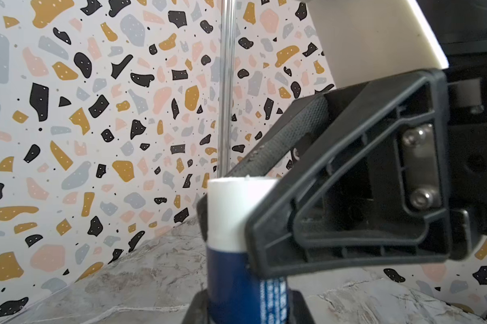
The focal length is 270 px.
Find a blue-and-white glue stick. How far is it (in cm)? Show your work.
Pixel: (247, 301)
Endpoints: (208, 282), (285, 280)
Apparent span = √((285 − 208)² + (282 − 280)²) = 77 px
Real span ≈ 2.1 cm
Depth = focal length × real span / apparent span = 270 × 2.1 / 77 = 7.4 cm
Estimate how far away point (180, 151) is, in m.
0.748
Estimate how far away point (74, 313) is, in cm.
48.3
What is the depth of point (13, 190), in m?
0.456
